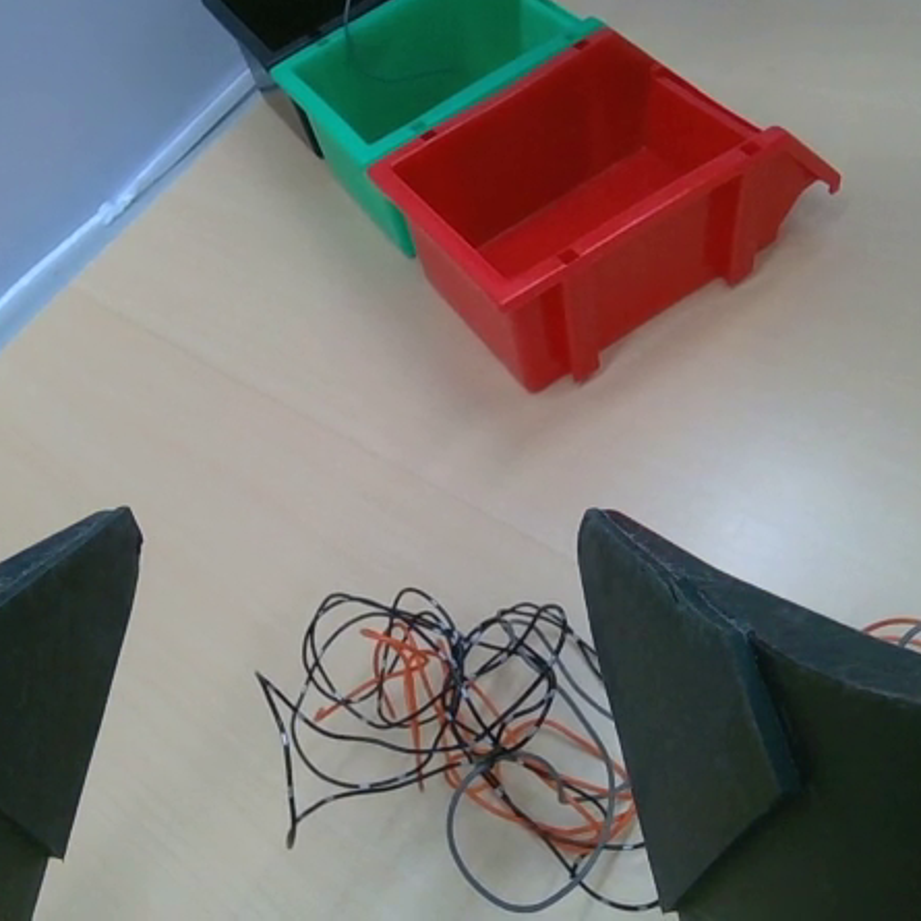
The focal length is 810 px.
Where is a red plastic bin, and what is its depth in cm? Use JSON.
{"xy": [597, 191], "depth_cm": 44.4}
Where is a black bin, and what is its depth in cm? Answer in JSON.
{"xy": [288, 1], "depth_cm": 54.4}
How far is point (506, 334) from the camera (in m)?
0.359
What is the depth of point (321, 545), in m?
0.374
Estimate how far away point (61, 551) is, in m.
0.117
